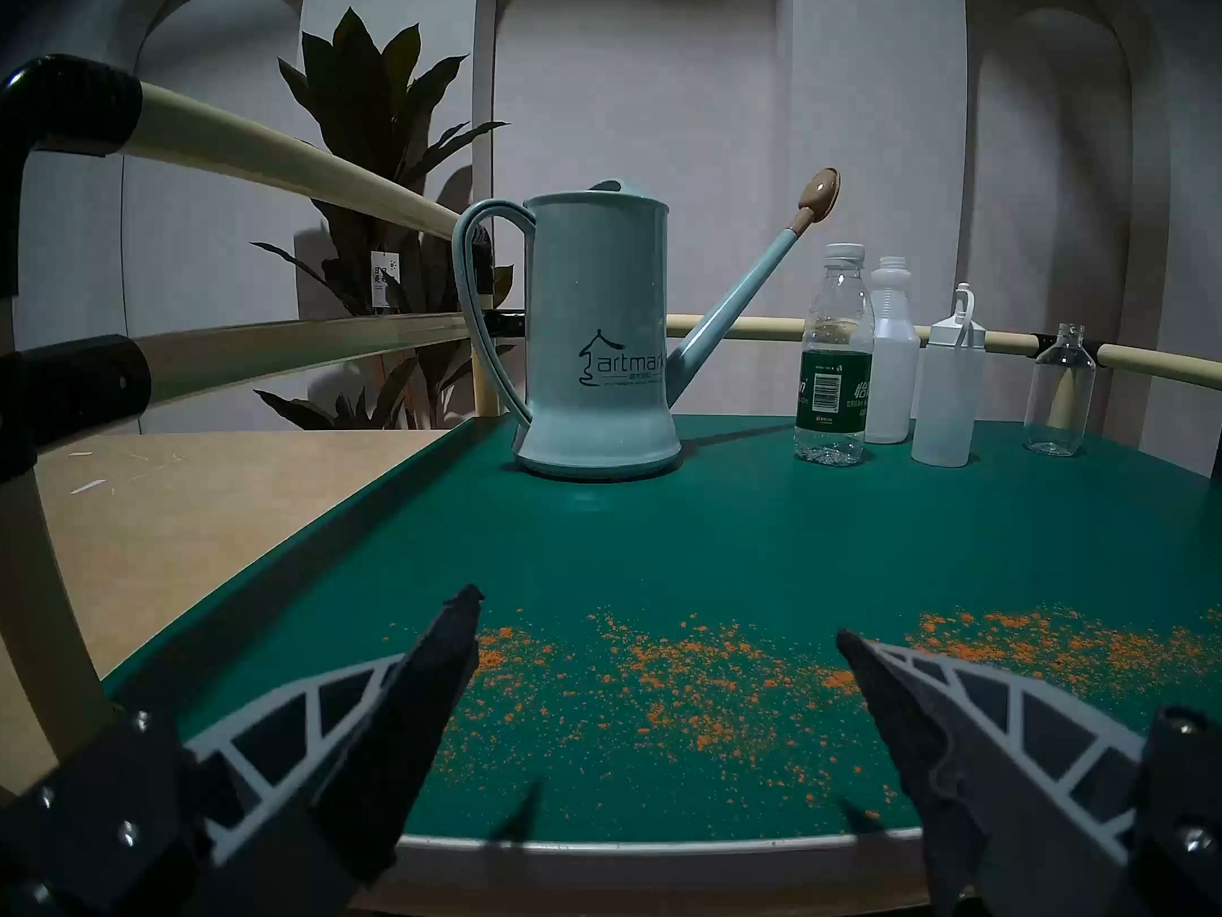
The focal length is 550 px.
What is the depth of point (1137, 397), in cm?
167.6
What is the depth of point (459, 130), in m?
1.243
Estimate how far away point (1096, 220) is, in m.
1.626
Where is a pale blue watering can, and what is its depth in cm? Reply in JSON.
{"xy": [603, 380], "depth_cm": 40.1}
